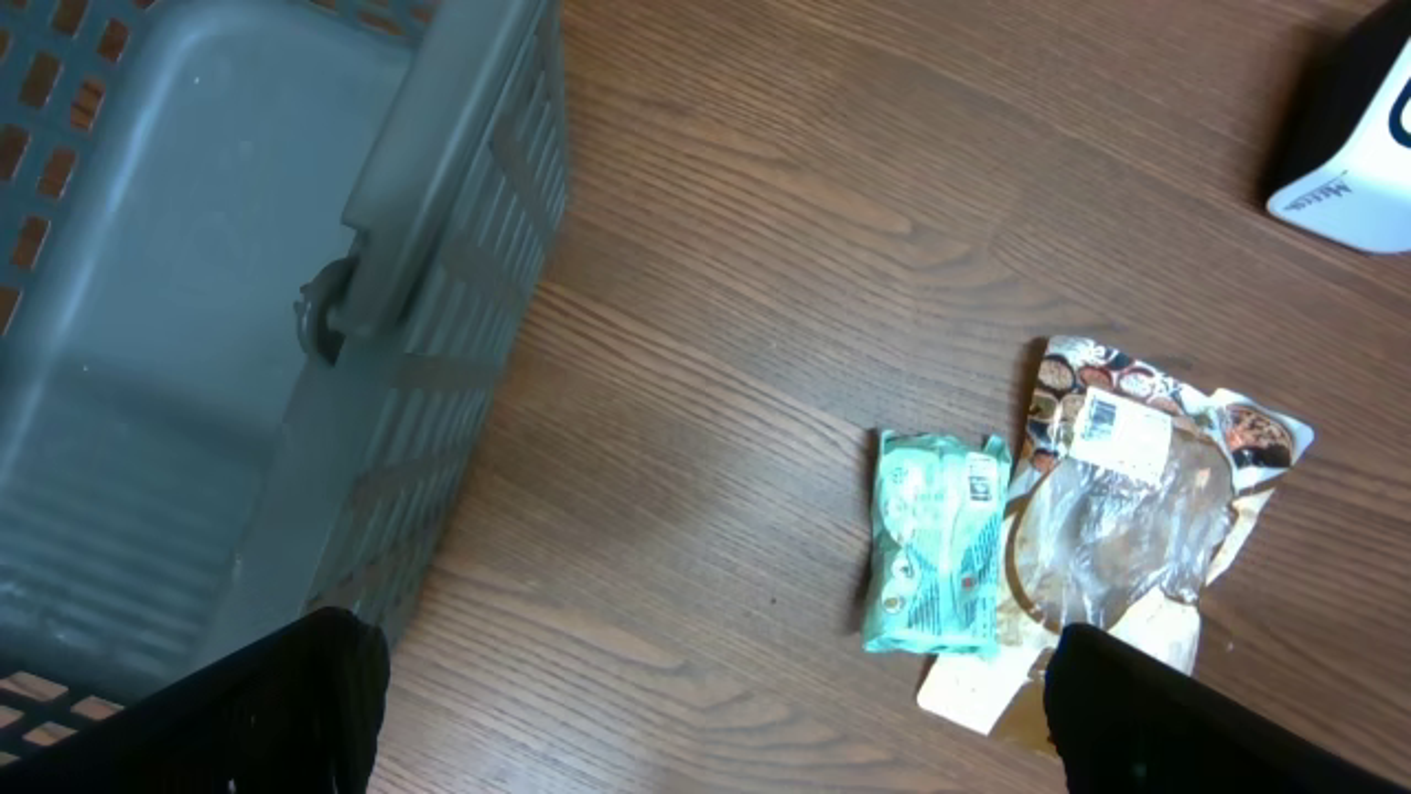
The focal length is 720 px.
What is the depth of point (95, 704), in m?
0.344
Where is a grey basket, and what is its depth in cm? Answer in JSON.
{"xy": [252, 140], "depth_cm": 38.1}
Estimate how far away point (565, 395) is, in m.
0.406
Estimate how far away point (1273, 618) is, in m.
0.420
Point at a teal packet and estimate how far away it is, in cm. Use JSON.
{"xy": [938, 488], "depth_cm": 38.9}
